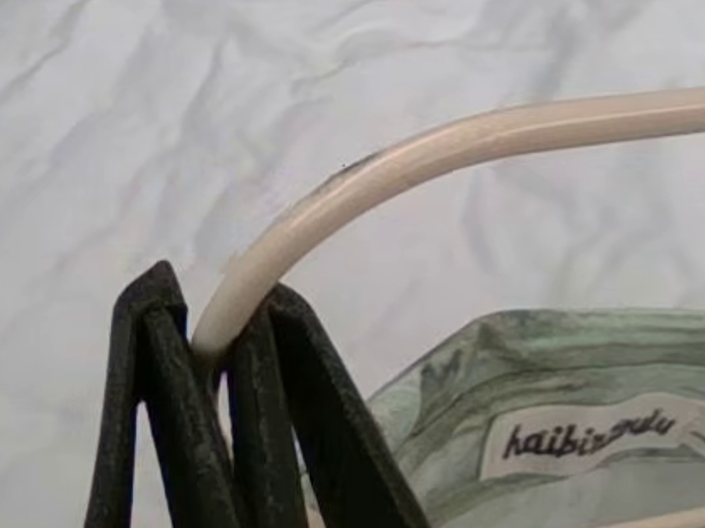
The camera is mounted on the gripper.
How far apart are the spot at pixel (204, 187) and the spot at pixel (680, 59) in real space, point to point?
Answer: I get 27.1 cm.
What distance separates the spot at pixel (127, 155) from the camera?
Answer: That's 67.0 cm.
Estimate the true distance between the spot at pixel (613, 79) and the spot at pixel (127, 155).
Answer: I get 28.3 cm.
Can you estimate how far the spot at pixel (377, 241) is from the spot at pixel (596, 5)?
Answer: Estimated: 19.6 cm.
